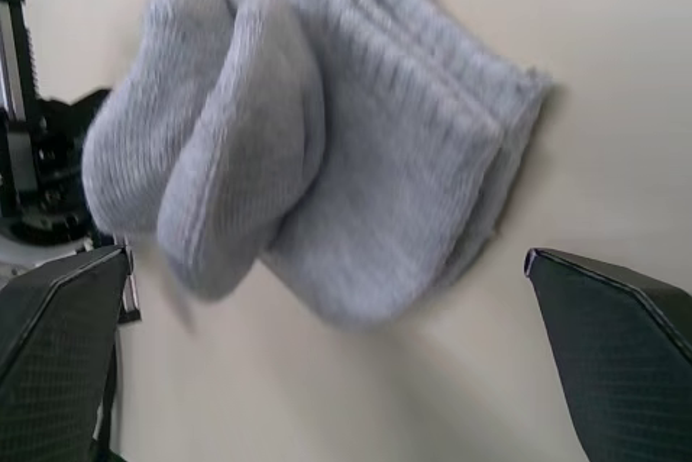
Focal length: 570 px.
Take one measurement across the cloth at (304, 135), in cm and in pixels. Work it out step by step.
Real size ≈ 7.0 cm
Edges: (163, 247), (452, 19)
Apparent size = √((452 − 163)² + (247 − 19)²) = 368 px
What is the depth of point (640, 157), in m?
0.09
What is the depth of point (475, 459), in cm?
11.7
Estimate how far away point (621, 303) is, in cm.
7.5
